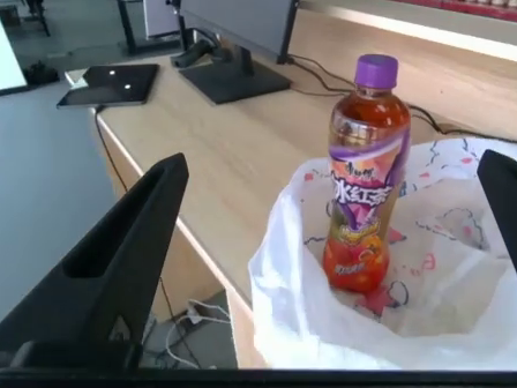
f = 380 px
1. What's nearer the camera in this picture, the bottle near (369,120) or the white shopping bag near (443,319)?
the bottle
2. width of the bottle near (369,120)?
approximately 1.7 inches
